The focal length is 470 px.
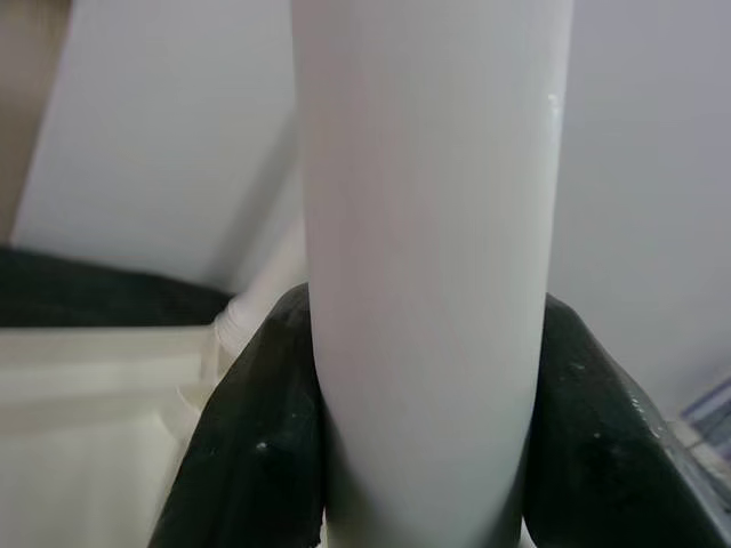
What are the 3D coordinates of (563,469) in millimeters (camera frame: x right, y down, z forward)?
(24, 24, 55)

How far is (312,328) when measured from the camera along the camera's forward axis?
6.4 centimetres

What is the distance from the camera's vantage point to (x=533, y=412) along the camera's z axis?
0.205 feet

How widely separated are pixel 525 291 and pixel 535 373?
12 mm

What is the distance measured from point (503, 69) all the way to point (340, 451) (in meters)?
0.052

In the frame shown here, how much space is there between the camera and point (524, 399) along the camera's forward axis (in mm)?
61

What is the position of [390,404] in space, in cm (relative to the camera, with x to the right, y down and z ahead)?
(0.3, 1.6, 5.7)

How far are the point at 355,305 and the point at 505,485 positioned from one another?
0.032 meters

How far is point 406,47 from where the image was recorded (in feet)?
0.172

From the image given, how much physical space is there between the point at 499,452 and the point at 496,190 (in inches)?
1.32

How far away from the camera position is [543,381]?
0.200 feet

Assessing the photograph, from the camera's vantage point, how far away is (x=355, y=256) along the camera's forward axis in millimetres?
57

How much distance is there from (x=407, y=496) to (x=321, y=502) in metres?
0.012

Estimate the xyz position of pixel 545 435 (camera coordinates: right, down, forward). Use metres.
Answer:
(0.023, 0.021, 0.059)

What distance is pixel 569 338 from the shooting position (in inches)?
2.54

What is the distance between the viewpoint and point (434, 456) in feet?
0.189

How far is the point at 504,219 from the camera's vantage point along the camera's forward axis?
0.182 feet
